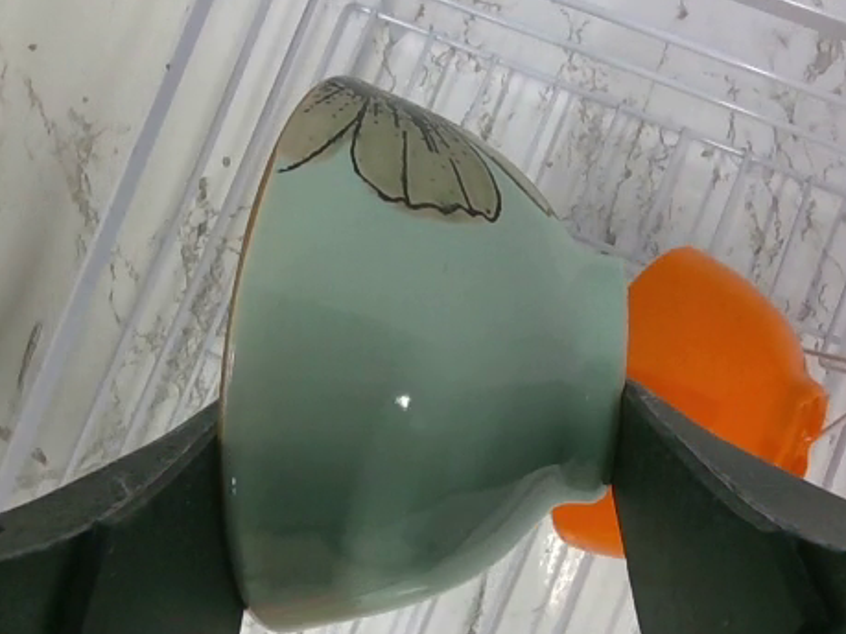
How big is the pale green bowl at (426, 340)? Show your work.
Real size ≈ 8.4 cm
Edge pixels: (382, 611), (464, 131)
Size in pixels = √((464 - 382)² + (611 - 131)²) = 487 px
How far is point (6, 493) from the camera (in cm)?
34.6
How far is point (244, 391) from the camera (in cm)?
10.4
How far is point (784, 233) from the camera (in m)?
0.335
